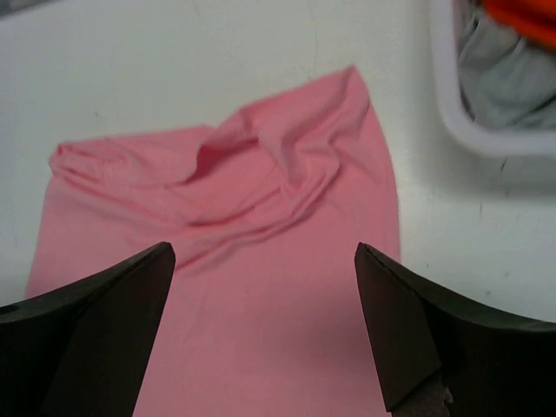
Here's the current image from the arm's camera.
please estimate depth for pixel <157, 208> 36.8 centimeters.
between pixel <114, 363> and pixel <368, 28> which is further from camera Pixel <368, 28>.
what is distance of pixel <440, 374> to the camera 7.4 centimeters.
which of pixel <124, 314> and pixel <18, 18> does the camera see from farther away Pixel <18, 18>.
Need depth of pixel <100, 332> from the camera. 8.9 centimeters.
